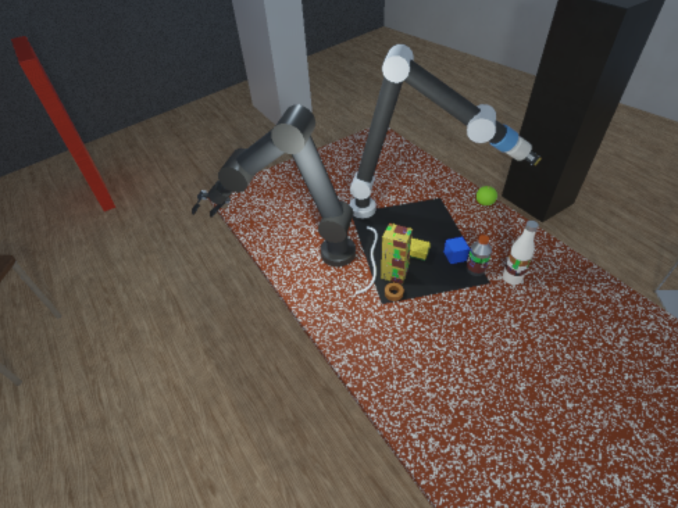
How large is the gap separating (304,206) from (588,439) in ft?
3.762

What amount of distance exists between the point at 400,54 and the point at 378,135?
25.9 cm

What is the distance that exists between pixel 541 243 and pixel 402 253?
54.1 cm

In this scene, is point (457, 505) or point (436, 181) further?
point (436, 181)

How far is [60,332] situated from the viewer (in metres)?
2.252

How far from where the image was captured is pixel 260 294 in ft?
7.759

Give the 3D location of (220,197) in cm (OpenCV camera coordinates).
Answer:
(-37.8, -18.2, 137.3)

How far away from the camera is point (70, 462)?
1.802m

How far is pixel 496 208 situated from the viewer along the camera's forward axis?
1.606 meters

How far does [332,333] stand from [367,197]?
54.1 cm

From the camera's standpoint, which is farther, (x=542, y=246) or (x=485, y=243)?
(x=542, y=246)

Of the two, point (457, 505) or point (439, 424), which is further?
point (439, 424)

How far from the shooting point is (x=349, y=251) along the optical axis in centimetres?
143.9

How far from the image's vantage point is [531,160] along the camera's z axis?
1.229m

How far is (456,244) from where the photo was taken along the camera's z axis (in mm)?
1409

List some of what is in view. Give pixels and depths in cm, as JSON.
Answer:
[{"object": "box", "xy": [396, 253], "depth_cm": 128.8}, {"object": "bottle", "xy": [520, 256], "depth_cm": 126.9}]

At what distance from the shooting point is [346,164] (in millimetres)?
1842

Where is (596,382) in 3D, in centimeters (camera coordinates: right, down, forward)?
(66.9, 33.1, 112.8)
